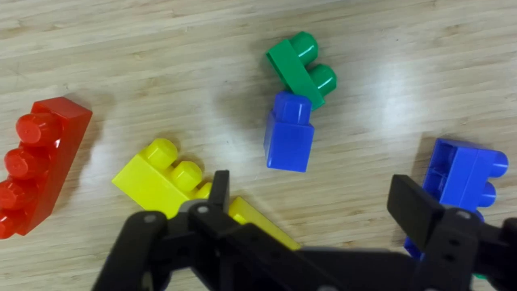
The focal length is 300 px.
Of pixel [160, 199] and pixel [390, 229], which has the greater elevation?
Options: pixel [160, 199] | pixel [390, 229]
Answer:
pixel [160, 199]
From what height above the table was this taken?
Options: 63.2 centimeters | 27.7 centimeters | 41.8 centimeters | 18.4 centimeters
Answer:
27.7 centimeters
